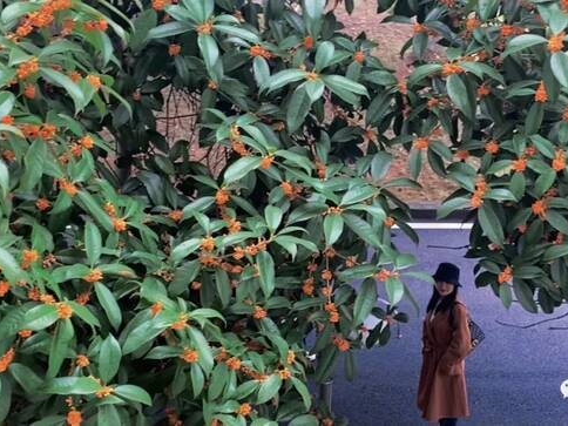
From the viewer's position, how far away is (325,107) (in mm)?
2506

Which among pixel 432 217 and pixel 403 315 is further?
pixel 432 217

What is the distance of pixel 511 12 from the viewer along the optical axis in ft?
7.45

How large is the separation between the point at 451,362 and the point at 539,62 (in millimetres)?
2074

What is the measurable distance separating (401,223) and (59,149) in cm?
100

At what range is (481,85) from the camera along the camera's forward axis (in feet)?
7.55

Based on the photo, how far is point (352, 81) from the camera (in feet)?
7.32

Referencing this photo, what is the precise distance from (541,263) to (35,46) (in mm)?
1498

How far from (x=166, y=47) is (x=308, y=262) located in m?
0.76

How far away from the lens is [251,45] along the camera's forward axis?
2267 millimetres

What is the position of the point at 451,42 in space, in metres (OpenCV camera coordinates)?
(0.52, -0.53, 2.42)

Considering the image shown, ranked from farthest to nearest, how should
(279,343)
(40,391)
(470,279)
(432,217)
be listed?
(432,217)
(470,279)
(279,343)
(40,391)

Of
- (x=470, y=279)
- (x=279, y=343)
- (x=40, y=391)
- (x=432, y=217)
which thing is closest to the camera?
(x=40, y=391)

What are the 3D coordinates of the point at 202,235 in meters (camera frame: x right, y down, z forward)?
(-0.21, 0.06, 2.05)

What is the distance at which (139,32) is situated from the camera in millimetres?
2229

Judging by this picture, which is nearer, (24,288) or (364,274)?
(24,288)

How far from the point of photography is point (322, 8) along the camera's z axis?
222cm

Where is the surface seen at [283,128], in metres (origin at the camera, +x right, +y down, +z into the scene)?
(0.00, -0.25, 2.31)

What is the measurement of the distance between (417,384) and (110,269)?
3879mm

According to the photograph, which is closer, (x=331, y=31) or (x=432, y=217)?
(x=331, y=31)

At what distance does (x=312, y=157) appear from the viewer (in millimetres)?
2391

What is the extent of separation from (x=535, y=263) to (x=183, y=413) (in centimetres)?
109

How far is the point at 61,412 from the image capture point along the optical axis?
1.72m
